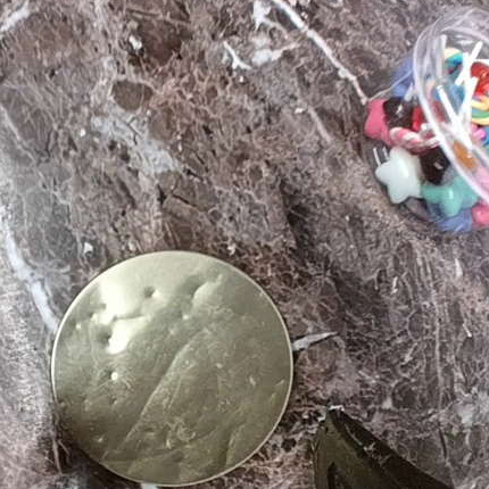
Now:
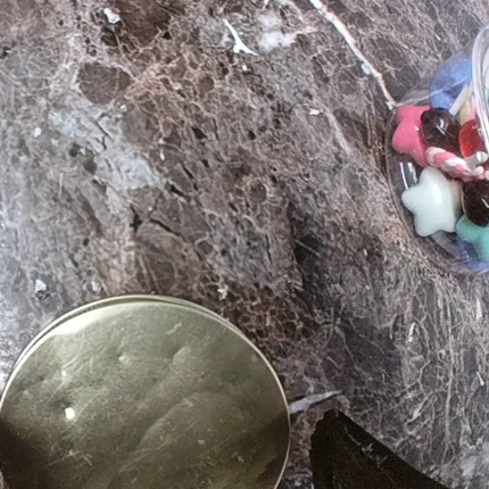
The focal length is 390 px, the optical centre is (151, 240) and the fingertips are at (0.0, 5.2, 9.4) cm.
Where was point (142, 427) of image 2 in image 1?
[171, 353]
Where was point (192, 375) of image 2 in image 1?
[210, 308]
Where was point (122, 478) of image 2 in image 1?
[155, 399]
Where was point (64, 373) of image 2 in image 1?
[108, 309]
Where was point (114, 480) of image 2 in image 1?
[148, 402]
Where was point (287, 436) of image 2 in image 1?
[290, 366]
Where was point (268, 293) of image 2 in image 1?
[268, 250]
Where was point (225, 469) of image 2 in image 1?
[240, 390]
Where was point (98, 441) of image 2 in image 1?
[135, 366]
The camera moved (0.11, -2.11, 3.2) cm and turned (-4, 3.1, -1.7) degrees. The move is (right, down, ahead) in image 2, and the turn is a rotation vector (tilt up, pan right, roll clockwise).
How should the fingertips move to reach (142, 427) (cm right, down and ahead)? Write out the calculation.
Match in image 1: (171, 353)
Lens distortion: too large to triangulate
Estimated depth ≈ 9.2 cm
Right of the camera ≈ -0.2 cm
Down from the camera ≈ 4.8 cm
Offset = (right, down, depth) - fingertips = (-0.2, 4.8, 9.2) - (0.0, 5.2, 9.4) = (-0.2, -0.4, -0.2) cm
Between the fingers? yes
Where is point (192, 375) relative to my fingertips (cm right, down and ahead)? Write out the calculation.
Match in image 1: (210, 308)
Lens distortion: small
Without the rotation = (210, 308) rotated by (4, -3.1, 1.7) degrees = (186, 281)
Disparity in y = 281 - 375 = -94 px
Pixels from centre = 281 - 240 = 41 px
Depth = (focal length · move down - pixels from centre · move ahead) / disparity = (390 · (-2.11) - 41 · 3.2) / (-94) = (-822.9 - 131.2) / (-94) = -954.1 / (-94) = 10.2 cm
Right of the camera ≈ 1.1 cm
Down from the camera ≈ 3.7 cm
Offset = (right, down, depth) - fingertips = (1.1, 3.7, 10.2) - (0.0, 5.2, 9.4) = (1.1, -1.5, 0.8) cm
Between the fingers? maybe
